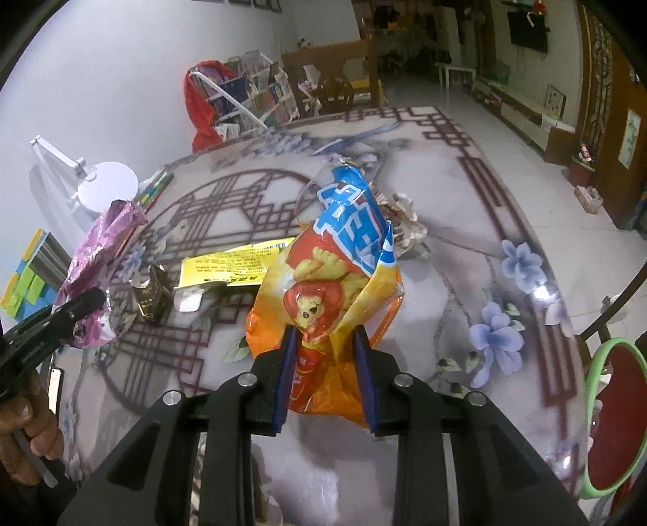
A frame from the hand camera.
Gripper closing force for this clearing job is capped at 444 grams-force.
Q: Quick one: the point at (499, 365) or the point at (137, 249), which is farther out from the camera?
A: The point at (137, 249).
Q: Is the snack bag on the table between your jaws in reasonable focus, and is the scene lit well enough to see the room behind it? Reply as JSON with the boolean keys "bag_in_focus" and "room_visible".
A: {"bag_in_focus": true, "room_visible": true}
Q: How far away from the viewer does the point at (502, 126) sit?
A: 73.2 inches.
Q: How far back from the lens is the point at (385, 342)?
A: 7.4 inches.
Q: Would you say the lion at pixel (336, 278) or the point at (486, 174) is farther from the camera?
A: The point at (486, 174).
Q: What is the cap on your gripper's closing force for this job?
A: The closing force is capped at 444 grams-force.
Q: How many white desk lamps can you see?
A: One lamp.
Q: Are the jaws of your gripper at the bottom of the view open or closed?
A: They are open.
